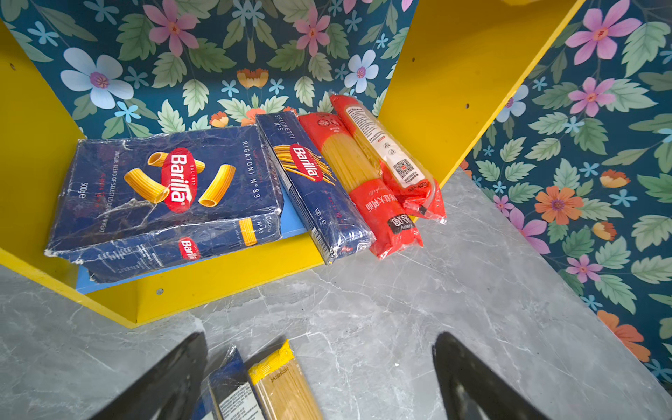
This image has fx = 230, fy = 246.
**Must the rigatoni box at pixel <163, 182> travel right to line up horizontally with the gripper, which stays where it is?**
yep

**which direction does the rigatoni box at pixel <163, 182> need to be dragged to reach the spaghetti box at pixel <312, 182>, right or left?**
right

